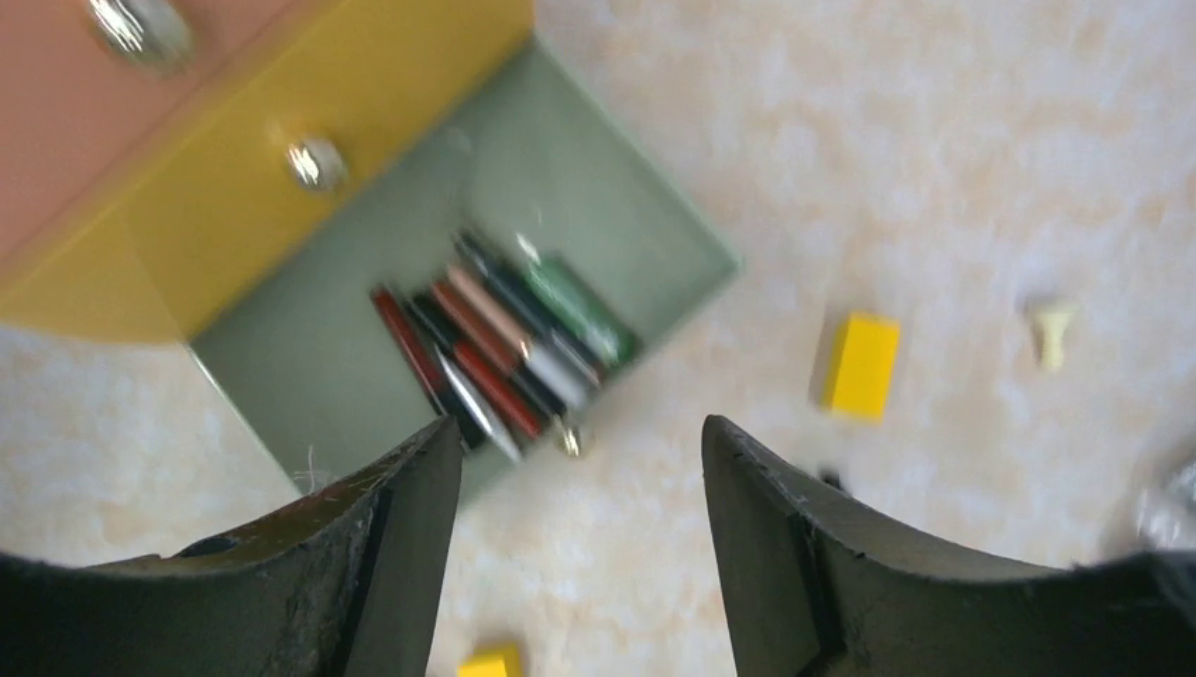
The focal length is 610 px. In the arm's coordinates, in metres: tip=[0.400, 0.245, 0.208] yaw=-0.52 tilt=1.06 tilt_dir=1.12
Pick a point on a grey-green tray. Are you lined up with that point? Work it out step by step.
Grey-green tray: pixel (529, 169)
Spot straight below the gripper: (632, 445)
Gap right in the picture ≈ -0.051 m
Gap up in the picture ≈ 0.144 m
Picture right, in the arm's axes = (cos(yaw), sin(yaw)) = (cos(-0.52), sin(-0.52)) = (0.868, -0.497)
Picture up, in the arm's axes = (-sin(yaw), cos(yaw)) = (0.497, 0.868)
Move = gap right × picture right + gap up × picture up = -0.051 × (0.868, -0.497) + 0.144 × (0.497, 0.868) = (0.027, 0.150) m
Target = tip + move = (0.400, 0.245) + (0.027, 0.150) = (0.427, 0.395) m
Length of the move = √(0.027² + 0.150²) = 0.152 m
Lined up (within 0.02 m)? 0.152 ≥ 0.02, so no
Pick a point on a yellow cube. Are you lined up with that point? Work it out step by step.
Yellow cube: pixel (869, 334)
Spot straight below the gripper: (632, 445)
Gap right in the picture ≈ 0.120 m
Gap up in the picture ≈ 0.052 m
Picture right, in the arm's axes = (cos(yaw), sin(yaw)) = (cos(-0.52), sin(-0.52)) = (0.868, -0.497)
Picture up, in the arm's axes = (-sin(yaw), cos(yaw)) = (0.497, 0.868)
Move = gap right × picture right + gap up × picture up = 0.120 × (0.868, -0.497) + 0.052 × (0.497, 0.868) = (0.130, -0.015) m
Target = tip + move = (0.400, 0.245) + (0.130, -0.015) = (0.530, 0.230) m
Length of the move = √(0.130² + (-0.015)²) = 0.131 m
Lined up (within 0.02 m)? 0.131 ≥ 0.02, so no
